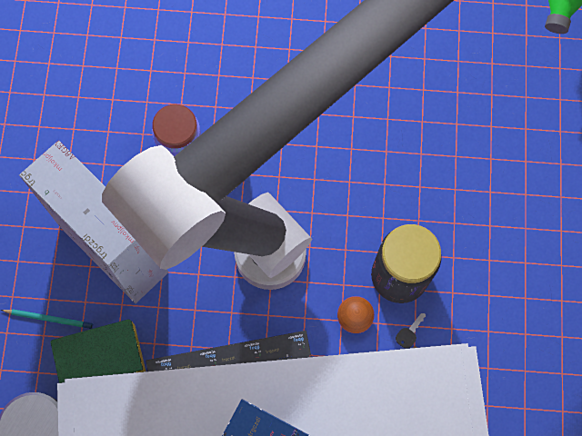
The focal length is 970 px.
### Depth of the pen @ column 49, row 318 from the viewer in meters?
Around 1.3 meters.

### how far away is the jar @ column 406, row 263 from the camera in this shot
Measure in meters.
Around 1.2 meters.

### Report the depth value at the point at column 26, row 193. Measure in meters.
Around 1.3 meters.

